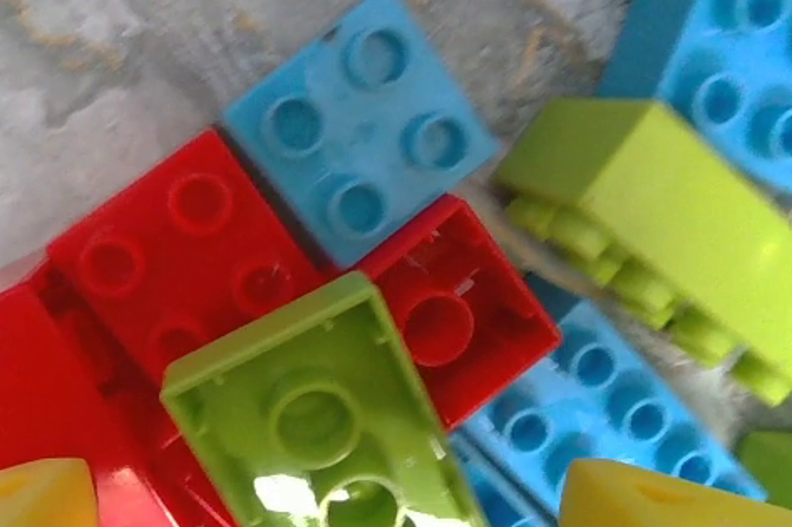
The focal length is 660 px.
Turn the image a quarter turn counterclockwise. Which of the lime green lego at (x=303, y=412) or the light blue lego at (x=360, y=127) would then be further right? the lime green lego
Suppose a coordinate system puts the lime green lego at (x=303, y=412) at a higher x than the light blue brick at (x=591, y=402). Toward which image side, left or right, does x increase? left
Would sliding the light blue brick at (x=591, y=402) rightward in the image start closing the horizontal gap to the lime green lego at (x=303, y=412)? no
